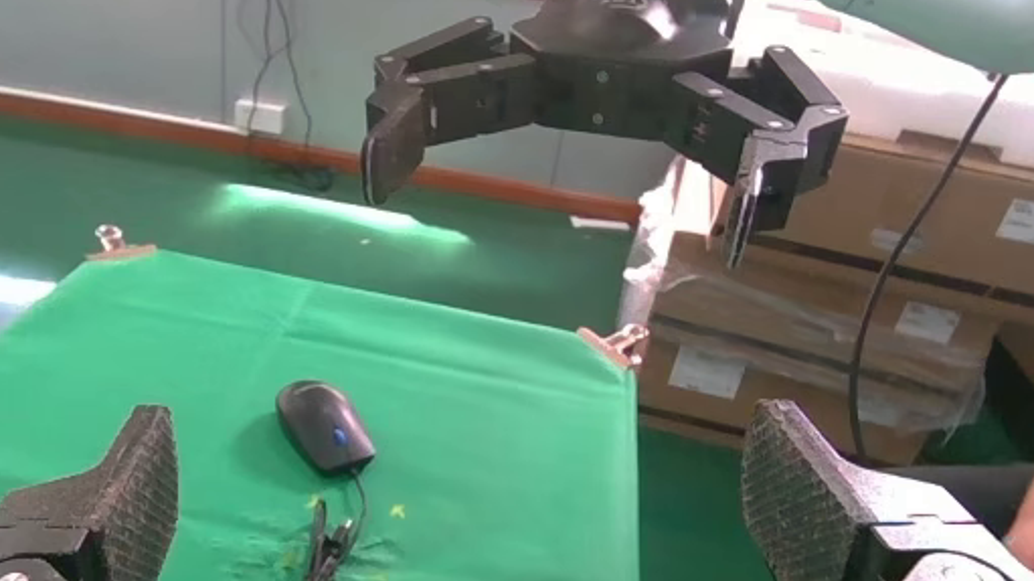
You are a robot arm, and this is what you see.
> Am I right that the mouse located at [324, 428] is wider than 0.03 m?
yes
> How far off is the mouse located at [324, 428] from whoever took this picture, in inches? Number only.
27.6
